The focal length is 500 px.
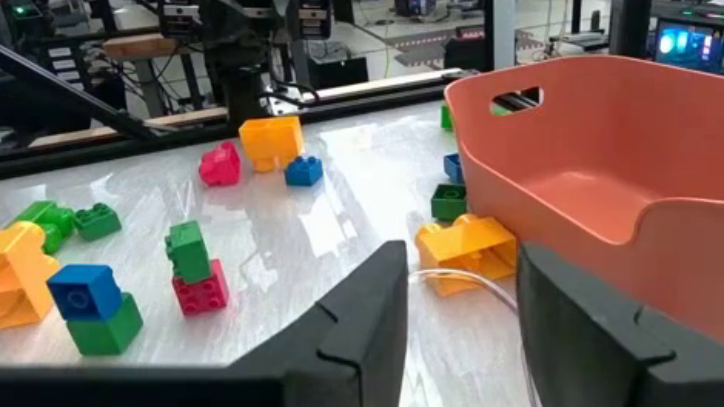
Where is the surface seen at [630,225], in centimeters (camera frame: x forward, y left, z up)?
(40.0, -22.5, -1.9)

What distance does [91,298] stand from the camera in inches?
13.28

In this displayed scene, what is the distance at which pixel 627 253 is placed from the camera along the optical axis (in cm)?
26.0

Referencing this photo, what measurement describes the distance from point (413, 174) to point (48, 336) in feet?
1.153

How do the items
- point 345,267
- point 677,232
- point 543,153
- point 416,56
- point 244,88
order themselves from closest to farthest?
point 677,232, point 345,267, point 543,153, point 244,88, point 416,56

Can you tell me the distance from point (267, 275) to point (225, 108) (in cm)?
45.3

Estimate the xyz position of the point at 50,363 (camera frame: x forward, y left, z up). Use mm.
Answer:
(359, 209, -107)

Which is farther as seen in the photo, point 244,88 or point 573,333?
point 244,88

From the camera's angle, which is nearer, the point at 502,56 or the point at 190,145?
the point at 190,145

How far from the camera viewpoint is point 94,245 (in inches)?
19.86

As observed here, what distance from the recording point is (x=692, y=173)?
390 millimetres

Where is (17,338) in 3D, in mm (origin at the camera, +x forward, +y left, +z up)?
(389, 249, -98)

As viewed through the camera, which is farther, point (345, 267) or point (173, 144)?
point (173, 144)

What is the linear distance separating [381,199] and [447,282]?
0.538 ft

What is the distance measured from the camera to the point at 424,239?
0.370m

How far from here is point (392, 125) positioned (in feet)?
2.316

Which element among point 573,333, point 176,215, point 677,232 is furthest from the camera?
point 176,215

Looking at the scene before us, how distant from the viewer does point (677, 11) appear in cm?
282.8

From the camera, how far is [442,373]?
297 millimetres

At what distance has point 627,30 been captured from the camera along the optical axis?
8.066 feet

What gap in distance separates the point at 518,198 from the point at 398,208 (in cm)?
16.7

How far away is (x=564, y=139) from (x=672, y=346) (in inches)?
18.02

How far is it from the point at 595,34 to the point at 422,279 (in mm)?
4028
